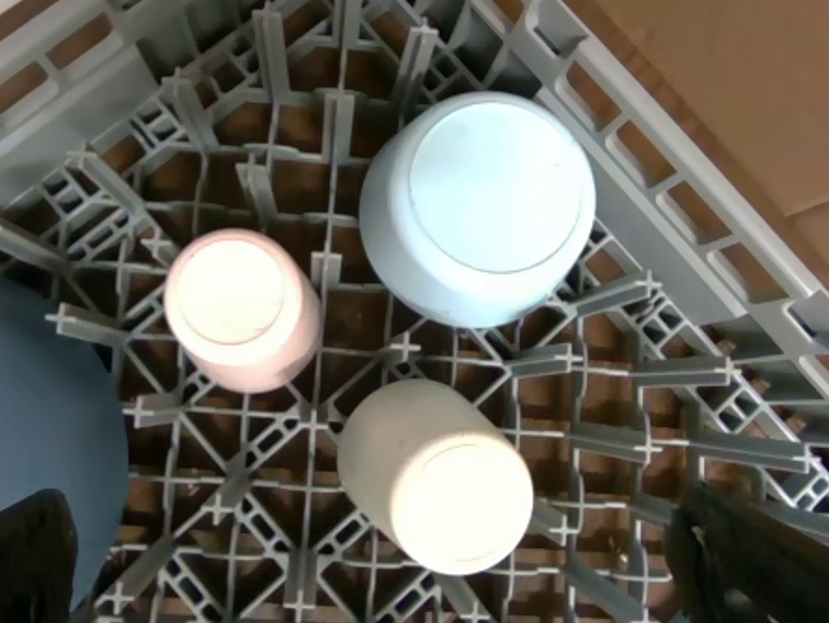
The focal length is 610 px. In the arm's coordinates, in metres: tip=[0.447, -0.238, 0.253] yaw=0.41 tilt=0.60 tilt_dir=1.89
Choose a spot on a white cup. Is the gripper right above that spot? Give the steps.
White cup: pixel (431, 469)
Where the gripper would land: (335, 457)
Error right in the picture ≈ 0.035 m
Error up in the picture ≈ 0.001 m
Picture right, in the arm's axes = (cos(yaw), sin(yaw)) = (cos(0.41), sin(0.41)) = (0.917, 0.399)
Picture up, in the arm's axes = (-sin(yaw), cos(yaw)) = (-0.399, 0.917)
Move = error right * picture right + error up * picture up = 0.035 * (0.917, 0.399) + 0.001 * (-0.399, 0.917) = (0.032, 0.015) m
Target = tip + move = (0.447, -0.238) + (0.032, 0.015) = (0.479, -0.223) m
Length of the move = sqrt(0.032^2 + 0.015^2) = 0.035 m
Lined up (within 0.02 m)? 0.035 >= 0.02, so no
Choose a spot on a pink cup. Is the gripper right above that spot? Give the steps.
Pink cup: pixel (241, 299)
Where the gripper would land: (335, 457)
Error right in the picture ≈ -0.041 m
Error up in the picture ≈ 0.067 m
Picture right, in the arm's axes = (cos(yaw), sin(yaw)) = (cos(0.41), sin(0.41)) = (0.917, 0.399)
Picture up, in the arm's axes = (-sin(yaw), cos(yaw)) = (-0.399, 0.917)
Move = error right * picture right + error up * picture up = -0.041 * (0.917, 0.399) + 0.067 * (-0.399, 0.917) = (-0.064, 0.045) m
Target = tip + move = (0.447, -0.238) + (-0.064, 0.045) = (0.383, -0.193) m
Length of the move = sqrt((-0.064)^2 + 0.045^2) = 0.078 m
Lined up (within 0.02 m)? 0.078 >= 0.02, so no
